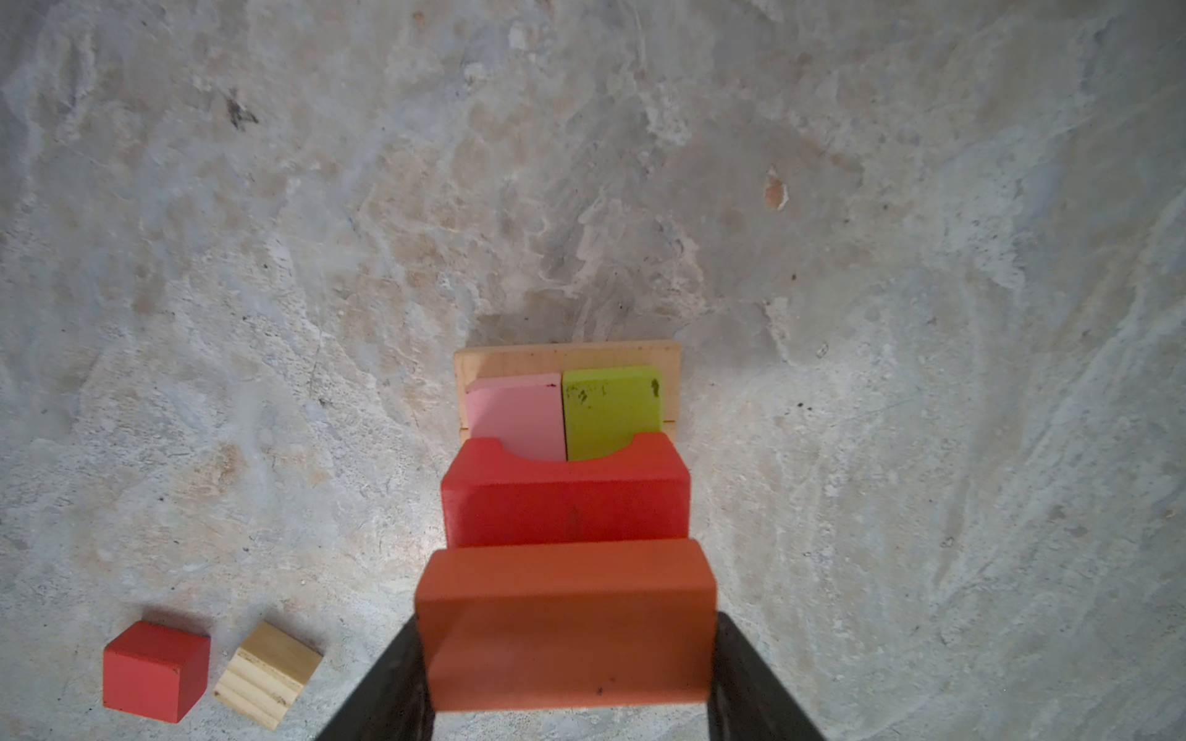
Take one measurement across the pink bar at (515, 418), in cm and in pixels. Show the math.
True size ≈ 2.9 cm
Edges: (468, 422), (563, 416)
Size in the image = sqrt((563 - 468)^2 + (422 - 416)^2) = 95 px
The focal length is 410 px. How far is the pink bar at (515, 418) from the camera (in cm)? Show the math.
Depth = focal length * true size / size in the image = 410 * 2.9 / 95 = 12.5 cm
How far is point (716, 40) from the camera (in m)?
0.128
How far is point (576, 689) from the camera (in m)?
0.086
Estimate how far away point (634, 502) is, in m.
0.100
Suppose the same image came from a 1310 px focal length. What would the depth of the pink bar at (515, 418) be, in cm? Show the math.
Depth = focal length * true size / size in the image = 1310 * 2.9 / 95 = 40.0 cm
